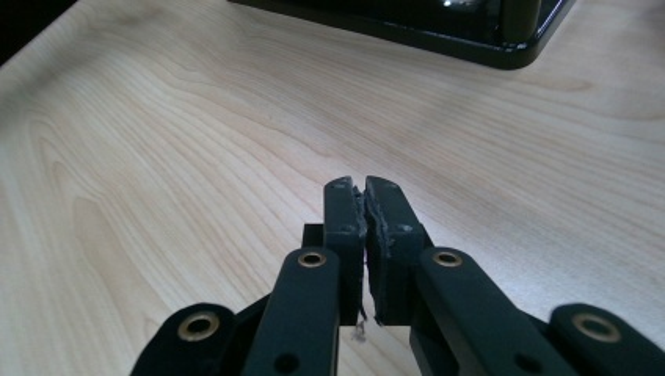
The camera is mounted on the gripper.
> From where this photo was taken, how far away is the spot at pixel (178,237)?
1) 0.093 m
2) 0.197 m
2) 0.197 m
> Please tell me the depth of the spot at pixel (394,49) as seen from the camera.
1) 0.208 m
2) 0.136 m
1) 0.208 m
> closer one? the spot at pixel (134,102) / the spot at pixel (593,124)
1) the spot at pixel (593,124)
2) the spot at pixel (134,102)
1) the spot at pixel (593,124)
